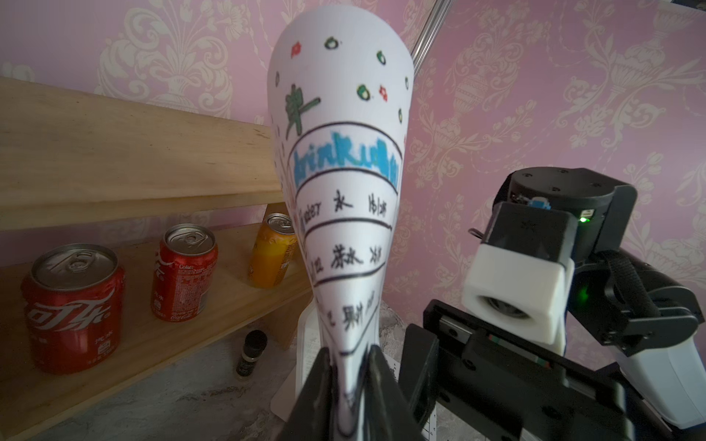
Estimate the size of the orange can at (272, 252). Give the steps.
True size: about 12.3 cm
Edge pixels: (261, 287), (285, 215)
Size in pixels = sqrt((285 - 261)^2 + (287 - 215)^2) = 76 px
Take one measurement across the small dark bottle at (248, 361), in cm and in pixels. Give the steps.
True size: about 10.5 cm
Edge pixels: (243, 379), (259, 330)
Size in pixels = sqrt((259 - 243)^2 + (379 - 330)^2) = 52 px
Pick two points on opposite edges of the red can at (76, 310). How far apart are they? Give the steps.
True size: about 11.9 cm
Edge pixels: (67, 245), (85, 368)
Size in pixels = sqrt((85 - 67)^2 + (368 - 245)^2) = 124 px
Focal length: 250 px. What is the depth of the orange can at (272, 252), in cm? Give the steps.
Distance = focal length * true size / size in pixels = 250 * 12.3 / 76 = 40.5 cm
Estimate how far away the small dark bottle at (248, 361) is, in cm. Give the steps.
Distance = focal length * true size / size in pixels = 250 * 10.5 / 52 = 50.5 cm
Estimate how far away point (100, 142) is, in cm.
20.9
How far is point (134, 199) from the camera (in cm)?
17.3
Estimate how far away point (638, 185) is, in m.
0.55
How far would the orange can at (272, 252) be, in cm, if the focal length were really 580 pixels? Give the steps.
Distance = focal length * true size / size in pixels = 580 * 12.3 / 76 = 93.9 cm
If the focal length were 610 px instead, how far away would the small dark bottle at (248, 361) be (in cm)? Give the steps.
Distance = focal length * true size / size in pixels = 610 * 10.5 / 52 = 123.2 cm
